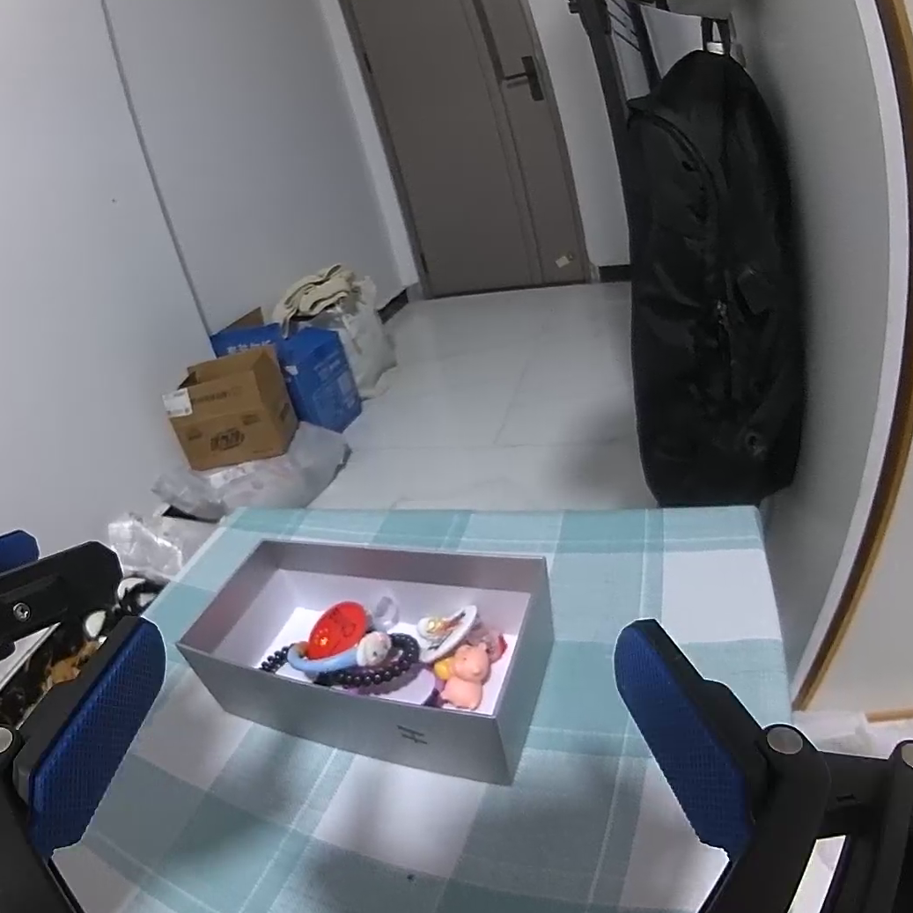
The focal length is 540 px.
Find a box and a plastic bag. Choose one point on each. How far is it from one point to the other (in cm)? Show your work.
Box: pixel (283, 585), depth ≈ 35.4 cm
Plastic bag: pixel (292, 478), depth ≈ 123.8 cm
Gap across the image ≈ 16.3 cm
Depth gap = 123.8 - 35.4 = 88.4 cm
Total distance = √(gap across the image² + depth gap²) = √(16.3² + 88.4²) = 89.9 cm
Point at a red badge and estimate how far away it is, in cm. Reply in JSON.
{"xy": [342, 625], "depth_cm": 29.8}
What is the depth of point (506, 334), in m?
1.972
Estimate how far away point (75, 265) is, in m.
1.036
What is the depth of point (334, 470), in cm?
136.9
